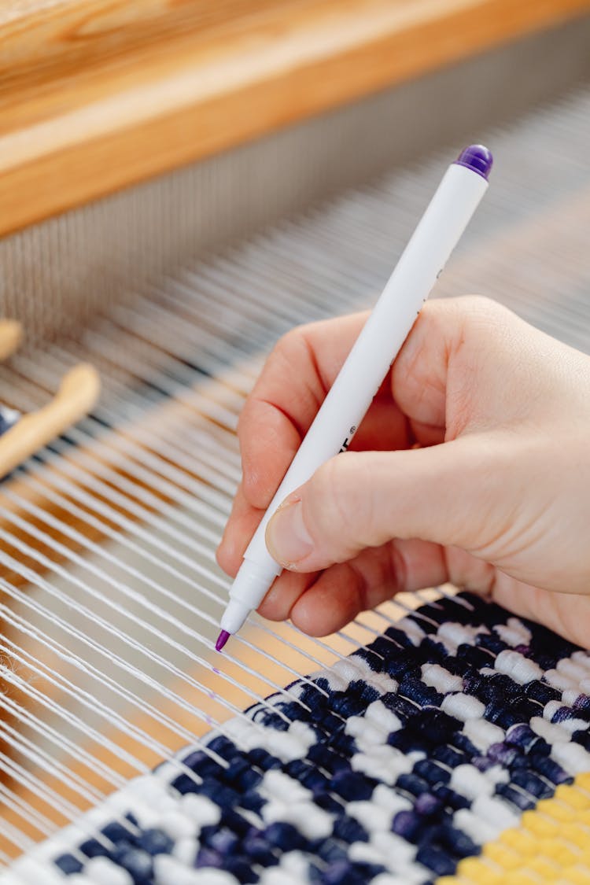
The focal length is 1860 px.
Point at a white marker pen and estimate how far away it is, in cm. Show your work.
Pixel: (367, 360)
Opposite edges: (219, 650), (484, 148)
Apparent span = √((484 - 219)² + (650 - 148)²) = 568 px
Real span ≈ 12.8 cm
Depth = focal length · real span / apparent span = 1860 · 12.8 / 568 = 41.9 cm
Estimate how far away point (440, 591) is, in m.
0.444
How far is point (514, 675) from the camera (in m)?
0.403
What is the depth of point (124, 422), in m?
0.509
